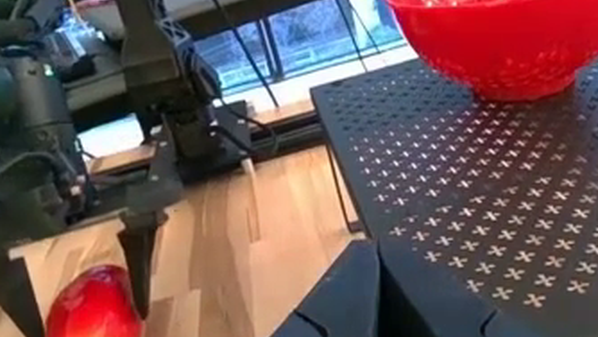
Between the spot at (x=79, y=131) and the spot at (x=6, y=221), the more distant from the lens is the spot at (x=79, y=131).
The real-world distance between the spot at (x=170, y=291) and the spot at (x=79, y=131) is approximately 53.8 centimeters.
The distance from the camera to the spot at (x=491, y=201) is 25.4 centimeters.
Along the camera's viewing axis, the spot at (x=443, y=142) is 31.6 centimeters out.
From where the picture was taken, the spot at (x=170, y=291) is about 50.8 centimeters away.
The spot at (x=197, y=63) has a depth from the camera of 66.0 centimeters.
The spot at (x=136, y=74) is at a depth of 63.6 centimeters.
